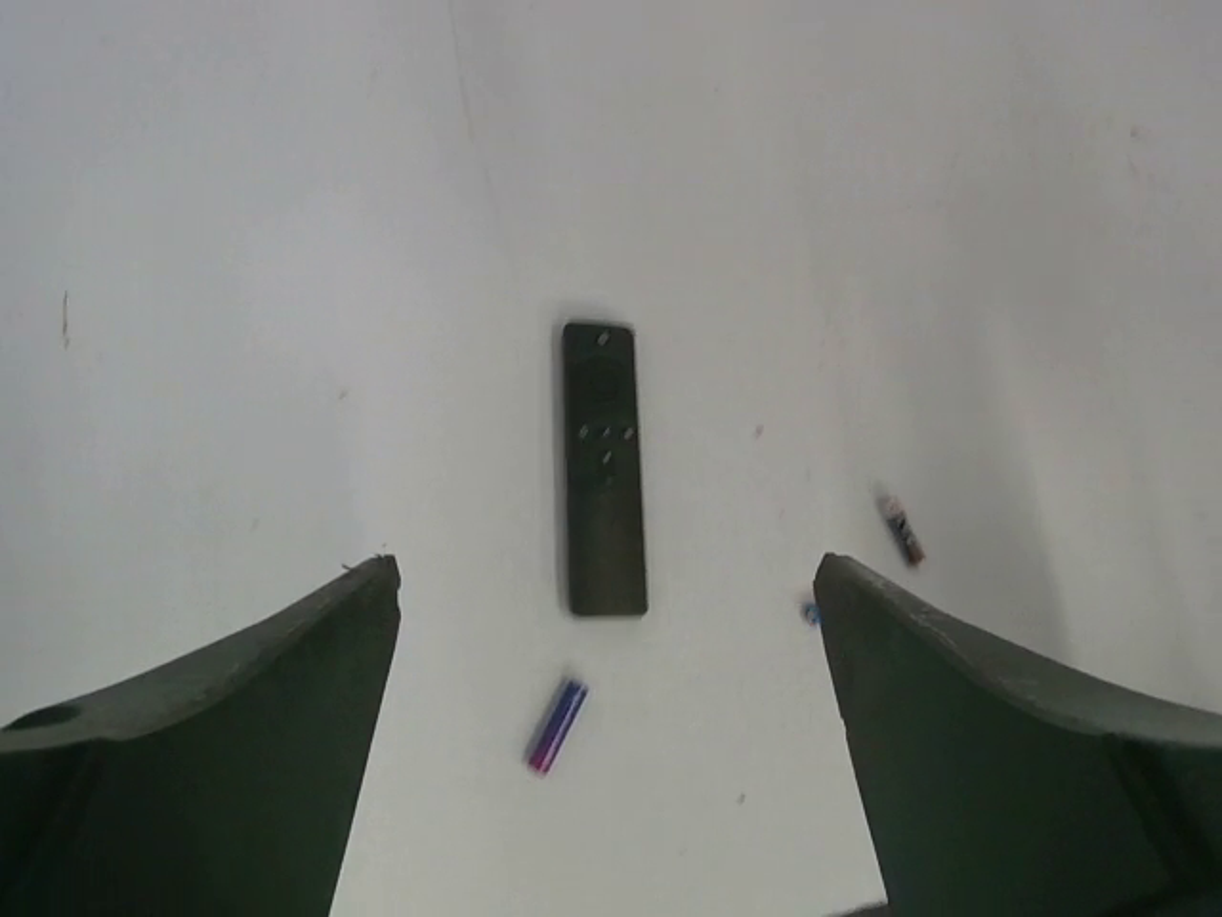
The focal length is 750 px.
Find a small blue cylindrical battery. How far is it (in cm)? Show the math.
Pixel: (569, 696)
Edge pixels: (534, 769), (578, 681)
Apparent size = √((578 − 534)² + (769 − 681)²) = 98 px
True size ≈ 4.3 cm
Distance = focal length × true size ÷ apparent size = 750 × 4.3 ÷ 98 = 32.9 cm
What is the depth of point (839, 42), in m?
0.494
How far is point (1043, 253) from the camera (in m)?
0.500
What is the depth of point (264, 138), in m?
0.376
